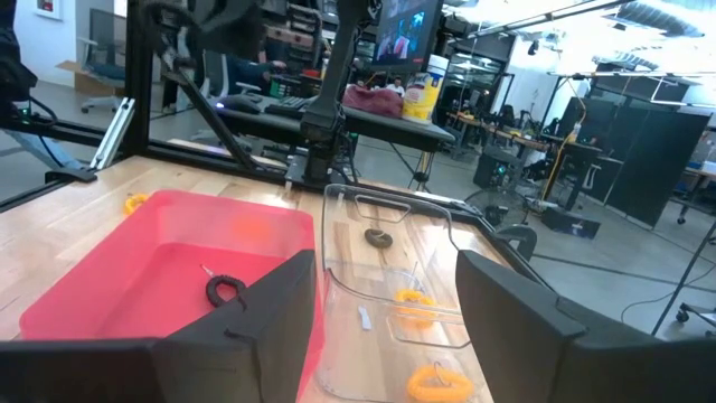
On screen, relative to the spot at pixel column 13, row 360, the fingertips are higher.
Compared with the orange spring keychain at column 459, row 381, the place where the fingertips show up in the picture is higher.
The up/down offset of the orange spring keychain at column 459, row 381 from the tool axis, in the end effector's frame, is 8.3 inches down.
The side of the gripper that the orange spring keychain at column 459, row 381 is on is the right.
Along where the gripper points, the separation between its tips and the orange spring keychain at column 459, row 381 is 6.1 inches.
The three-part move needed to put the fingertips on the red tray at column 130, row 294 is 9.1 inches left, 5.9 inches down and 7.8 inches forward.
